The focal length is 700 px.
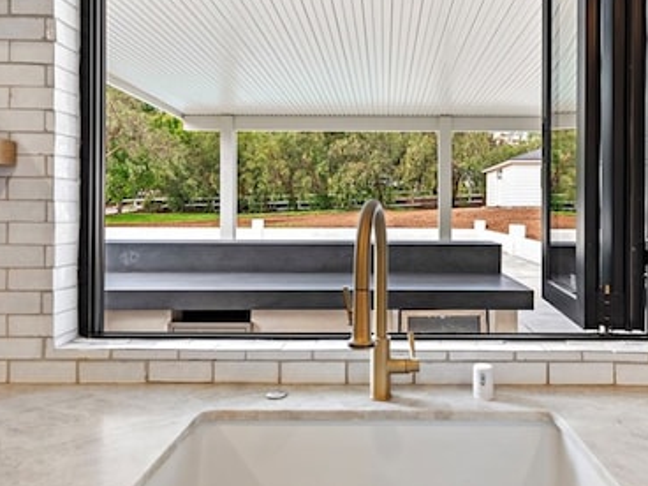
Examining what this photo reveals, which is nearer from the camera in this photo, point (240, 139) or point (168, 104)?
point (168, 104)

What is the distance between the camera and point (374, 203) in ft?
4.26

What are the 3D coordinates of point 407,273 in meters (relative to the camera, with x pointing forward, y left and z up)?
(4.04, -0.49, -0.18)

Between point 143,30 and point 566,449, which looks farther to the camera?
point 143,30

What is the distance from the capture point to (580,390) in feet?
4.70

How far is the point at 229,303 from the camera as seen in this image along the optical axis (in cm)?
326

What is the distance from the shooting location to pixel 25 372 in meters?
1.57

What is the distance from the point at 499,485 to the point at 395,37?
3324 mm

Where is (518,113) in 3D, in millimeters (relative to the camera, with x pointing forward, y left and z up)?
(7154, -2046, 1360)

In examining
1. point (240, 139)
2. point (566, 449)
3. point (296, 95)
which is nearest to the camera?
point (566, 449)

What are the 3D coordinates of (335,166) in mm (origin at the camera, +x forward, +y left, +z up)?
(8985, -157, 989)

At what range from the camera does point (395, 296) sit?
3149mm

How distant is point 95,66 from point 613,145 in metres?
1.21

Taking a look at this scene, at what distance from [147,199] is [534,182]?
4.51m

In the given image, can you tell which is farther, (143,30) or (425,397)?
(143,30)

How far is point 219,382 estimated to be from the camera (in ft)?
5.05

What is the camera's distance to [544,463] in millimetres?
1276

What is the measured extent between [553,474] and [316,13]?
302cm

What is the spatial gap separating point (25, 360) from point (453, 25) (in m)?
2.99

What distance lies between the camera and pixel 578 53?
166 centimetres

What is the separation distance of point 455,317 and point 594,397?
1.84 meters

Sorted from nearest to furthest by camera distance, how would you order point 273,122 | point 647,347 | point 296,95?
point 647,347 → point 296,95 → point 273,122

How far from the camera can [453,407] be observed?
1335 millimetres
